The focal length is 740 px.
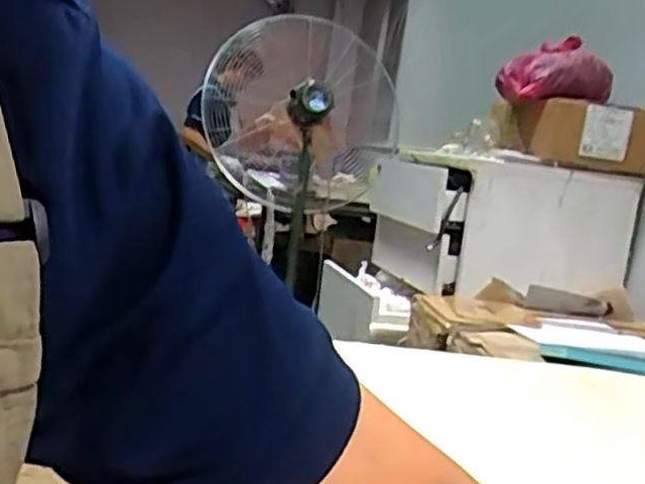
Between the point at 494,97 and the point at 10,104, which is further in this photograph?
the point at 494,97

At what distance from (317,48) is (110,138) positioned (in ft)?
8.908

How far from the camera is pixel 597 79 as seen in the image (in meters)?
1.547

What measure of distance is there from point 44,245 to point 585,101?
1.505 meters

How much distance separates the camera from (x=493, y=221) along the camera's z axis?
1.560 meters

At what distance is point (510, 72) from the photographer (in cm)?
160.1

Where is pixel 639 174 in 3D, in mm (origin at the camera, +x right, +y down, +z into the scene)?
(715, -151, 1699)

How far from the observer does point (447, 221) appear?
153.6cm

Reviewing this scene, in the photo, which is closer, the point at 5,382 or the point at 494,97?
the point at 5,382

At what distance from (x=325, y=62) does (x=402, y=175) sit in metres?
1.225

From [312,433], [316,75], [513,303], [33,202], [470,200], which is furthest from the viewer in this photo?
[316,75]

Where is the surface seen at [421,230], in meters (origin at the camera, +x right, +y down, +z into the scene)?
(0.205, -0.024, 1.540)

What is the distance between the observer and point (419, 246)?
1548mm

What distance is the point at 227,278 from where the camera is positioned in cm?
23.4

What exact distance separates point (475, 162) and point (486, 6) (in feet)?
1.150

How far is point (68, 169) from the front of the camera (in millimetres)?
194

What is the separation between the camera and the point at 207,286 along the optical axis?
8.94 inches

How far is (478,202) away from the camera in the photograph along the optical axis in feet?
5.122

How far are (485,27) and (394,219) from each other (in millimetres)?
464

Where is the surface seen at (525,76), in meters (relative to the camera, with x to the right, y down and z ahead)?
(0.432, -0.353, 1.591)

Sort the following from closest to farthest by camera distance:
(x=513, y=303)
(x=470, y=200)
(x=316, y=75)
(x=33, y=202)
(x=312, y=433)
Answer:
(x=33, y=202) → (x=312, y=433) → (x=513, y=303) → (x=470, y=200) → (x=316, y=75)

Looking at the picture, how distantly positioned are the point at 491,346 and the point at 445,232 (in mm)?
613
